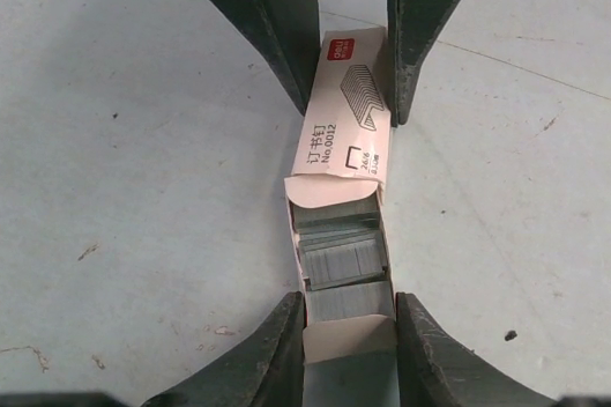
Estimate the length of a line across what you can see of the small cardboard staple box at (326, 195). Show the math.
Physical size ≈ 2.9 cm
Edge pixels: (287, 196), (381, 194)
Size in the image = sqrt((381 - 287)^2 + (196 - 194)^2) = 94 px
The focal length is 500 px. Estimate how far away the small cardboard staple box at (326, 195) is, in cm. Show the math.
Depth = focal length * physical size / size in the image = 500 * 2.9 / 94 = 15.4 cm
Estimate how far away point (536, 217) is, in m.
0.163
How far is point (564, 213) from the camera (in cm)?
16.4
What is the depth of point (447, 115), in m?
0.179
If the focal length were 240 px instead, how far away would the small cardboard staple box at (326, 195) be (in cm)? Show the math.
Depth = focal length * physical size / size in the image = 240 * 2.9 / 94 = 7.4 cm
